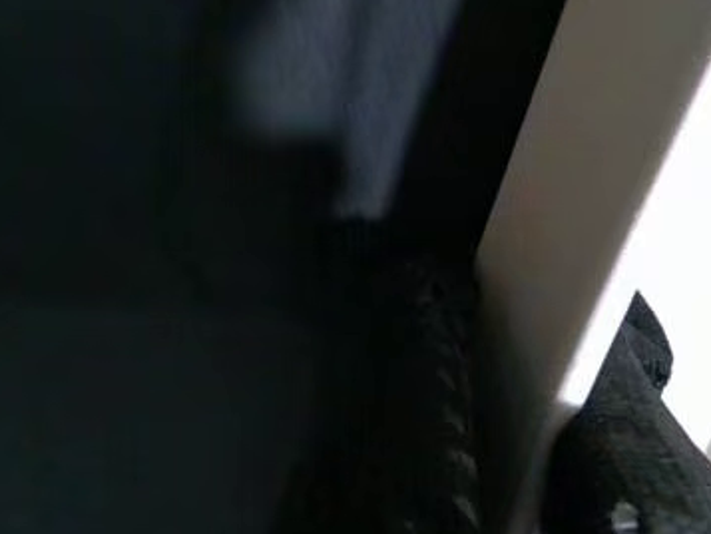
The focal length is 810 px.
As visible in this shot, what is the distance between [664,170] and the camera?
2.31 inches

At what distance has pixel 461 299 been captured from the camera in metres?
0.07

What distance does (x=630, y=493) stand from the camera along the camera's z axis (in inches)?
2.40

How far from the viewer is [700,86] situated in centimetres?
5.6

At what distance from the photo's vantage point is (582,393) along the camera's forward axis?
6.7cm
